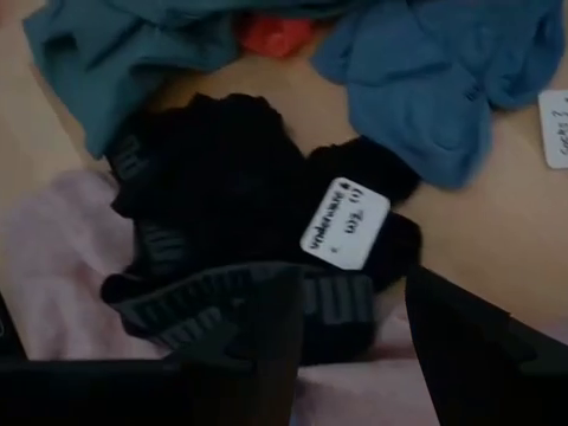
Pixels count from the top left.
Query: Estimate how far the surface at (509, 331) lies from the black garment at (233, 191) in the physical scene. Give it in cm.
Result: I'd say 19 centimetres.
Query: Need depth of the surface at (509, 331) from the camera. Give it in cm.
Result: Its depth is about 6 centimetres.
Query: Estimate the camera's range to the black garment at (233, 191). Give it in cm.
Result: Estimated at 24 centimetres.
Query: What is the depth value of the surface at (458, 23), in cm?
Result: Maybe 25 centimetres.
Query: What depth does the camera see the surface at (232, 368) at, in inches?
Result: About 2 inches from the camera.
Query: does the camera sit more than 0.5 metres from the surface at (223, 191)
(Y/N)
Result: N
